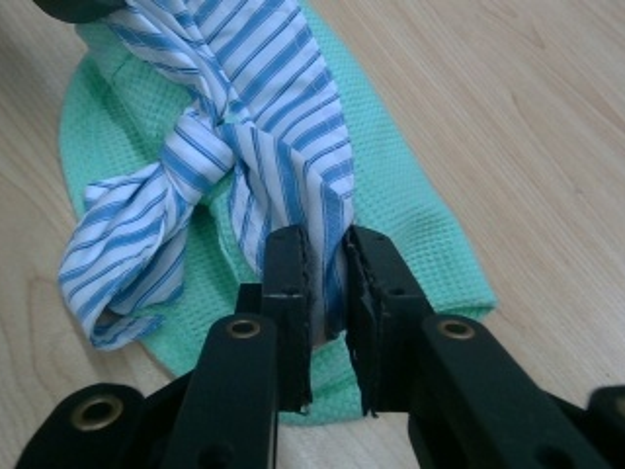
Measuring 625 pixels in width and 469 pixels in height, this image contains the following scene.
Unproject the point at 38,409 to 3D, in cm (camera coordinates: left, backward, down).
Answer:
(7.7, -11.3, 4.9)

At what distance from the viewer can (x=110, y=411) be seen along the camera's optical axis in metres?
0.055

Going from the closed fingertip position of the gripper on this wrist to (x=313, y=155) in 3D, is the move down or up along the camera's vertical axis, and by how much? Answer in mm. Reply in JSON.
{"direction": "up", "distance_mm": 27}

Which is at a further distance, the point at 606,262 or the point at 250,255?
the point at 606,262

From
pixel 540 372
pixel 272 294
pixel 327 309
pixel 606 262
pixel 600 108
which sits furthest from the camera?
pixel 600 108

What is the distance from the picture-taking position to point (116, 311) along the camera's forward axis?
109 mm

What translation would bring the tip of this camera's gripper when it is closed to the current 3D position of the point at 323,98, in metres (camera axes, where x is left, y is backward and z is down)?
(-0.001, -0.011, -0.046)

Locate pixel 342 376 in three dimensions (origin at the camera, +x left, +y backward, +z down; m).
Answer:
(-0.008, -0.118, 0.039)

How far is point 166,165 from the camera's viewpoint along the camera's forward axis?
0.103 m

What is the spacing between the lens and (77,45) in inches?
6.46

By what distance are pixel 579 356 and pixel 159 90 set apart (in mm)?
179

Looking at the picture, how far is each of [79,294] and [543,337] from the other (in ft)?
0.537

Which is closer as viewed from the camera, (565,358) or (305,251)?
(305,251)

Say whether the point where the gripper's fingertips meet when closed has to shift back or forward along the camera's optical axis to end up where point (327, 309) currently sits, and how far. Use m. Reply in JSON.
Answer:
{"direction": "back", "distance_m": 0.018}

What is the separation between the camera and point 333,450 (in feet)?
0.429

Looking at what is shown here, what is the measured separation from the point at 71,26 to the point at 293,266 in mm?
158

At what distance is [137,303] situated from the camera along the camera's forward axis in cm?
10.3

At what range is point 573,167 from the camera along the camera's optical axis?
214 millimetres

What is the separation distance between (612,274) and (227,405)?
0.199 metres

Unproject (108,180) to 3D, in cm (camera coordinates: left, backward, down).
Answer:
(5.7, -11.4, -1.5)

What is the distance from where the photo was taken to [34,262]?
0.128 metres

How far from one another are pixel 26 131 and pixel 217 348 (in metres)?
0.132

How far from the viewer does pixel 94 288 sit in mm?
94

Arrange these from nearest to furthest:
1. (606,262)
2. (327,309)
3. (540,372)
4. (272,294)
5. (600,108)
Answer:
(272,294), (327,309), (540,372), (606,262), (600,108)

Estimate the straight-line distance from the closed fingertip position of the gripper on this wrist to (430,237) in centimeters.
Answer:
4.1

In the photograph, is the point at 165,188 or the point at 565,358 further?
the point at 565,358

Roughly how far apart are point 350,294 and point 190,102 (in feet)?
0.229
